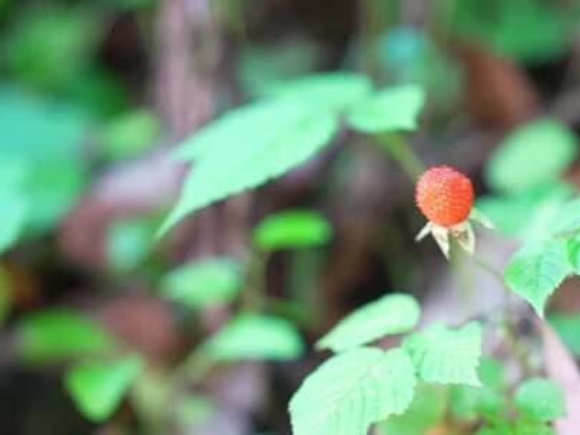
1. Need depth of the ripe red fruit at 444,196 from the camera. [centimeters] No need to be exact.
31
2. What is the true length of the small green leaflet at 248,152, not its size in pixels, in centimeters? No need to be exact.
5
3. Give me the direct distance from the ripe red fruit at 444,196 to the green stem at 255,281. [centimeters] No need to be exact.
17
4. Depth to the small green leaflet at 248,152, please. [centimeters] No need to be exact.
38
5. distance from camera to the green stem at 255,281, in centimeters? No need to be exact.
47
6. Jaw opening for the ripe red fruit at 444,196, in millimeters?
13
